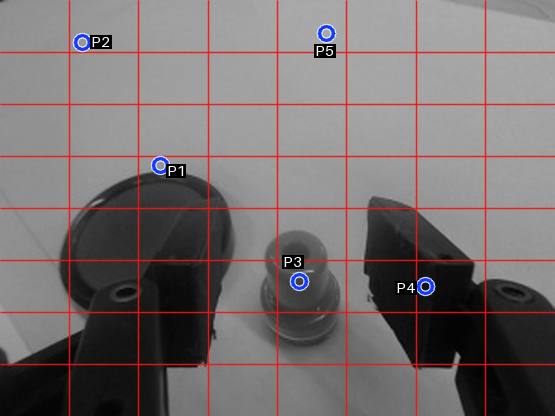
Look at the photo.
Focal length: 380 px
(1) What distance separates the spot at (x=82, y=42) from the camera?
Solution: 29.4 centimetres.
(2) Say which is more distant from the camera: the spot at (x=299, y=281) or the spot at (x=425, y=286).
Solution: The spot at (x=299, y=281).
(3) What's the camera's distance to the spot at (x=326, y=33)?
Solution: 26.2 centimetres.
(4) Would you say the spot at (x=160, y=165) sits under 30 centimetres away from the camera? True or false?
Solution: True.
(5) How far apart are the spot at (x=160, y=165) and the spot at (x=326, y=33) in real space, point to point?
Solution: 15.4 centimetres.
